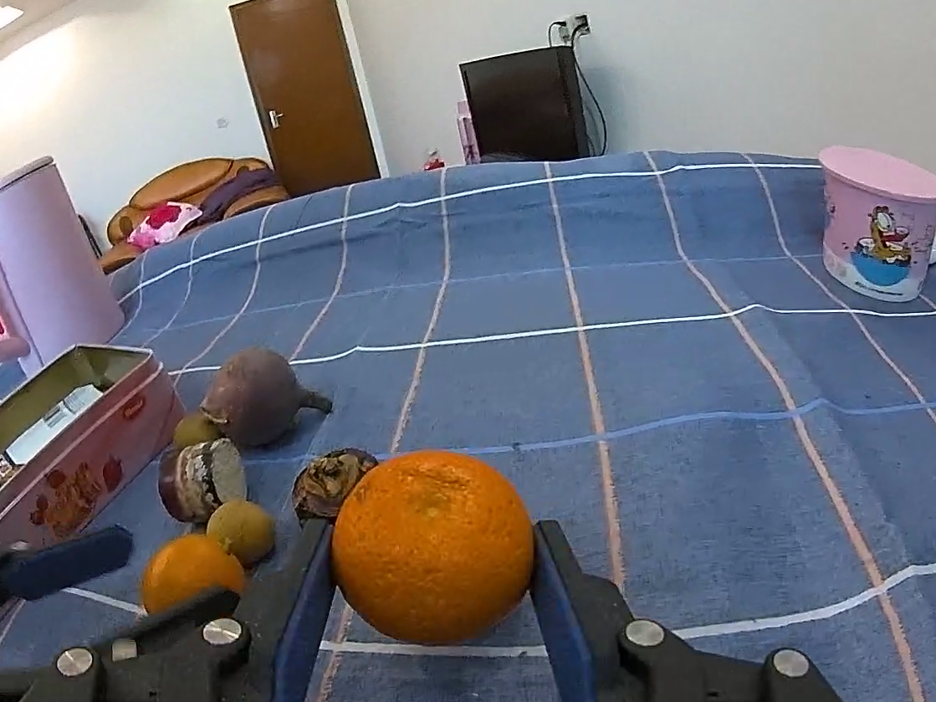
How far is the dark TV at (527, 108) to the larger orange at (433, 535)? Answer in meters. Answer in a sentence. The segment joining the dark TV at (527, 108) and the larger orange at (433, 535) has a length of 1.825 m.
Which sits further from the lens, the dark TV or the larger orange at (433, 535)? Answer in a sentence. When the larger orange at (433, 535) and the dark TV are compared by camera distance, the farther is the dark TV.
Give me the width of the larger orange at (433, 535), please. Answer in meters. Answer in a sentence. The real-world width of the larger orange at (433, 535) is close to 0.042 m.
